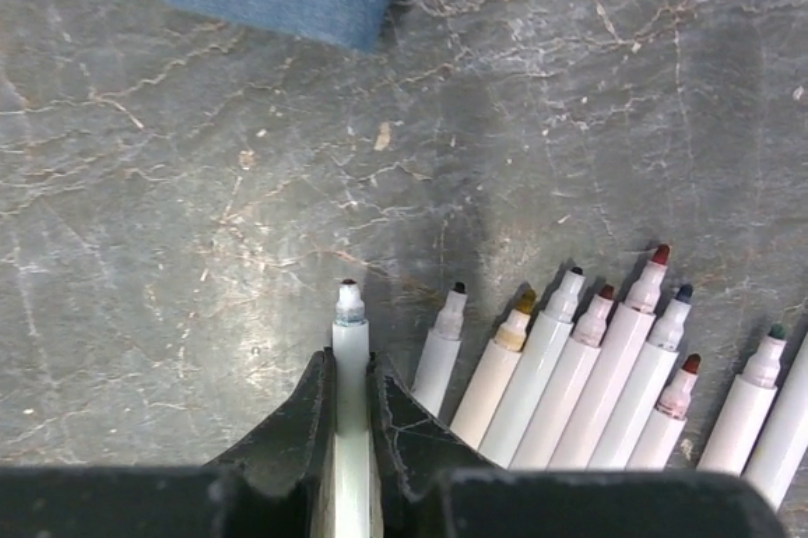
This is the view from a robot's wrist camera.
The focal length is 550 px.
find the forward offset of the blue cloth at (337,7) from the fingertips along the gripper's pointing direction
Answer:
Roughly 36 millimetres.
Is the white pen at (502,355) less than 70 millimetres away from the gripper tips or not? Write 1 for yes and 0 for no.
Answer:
1
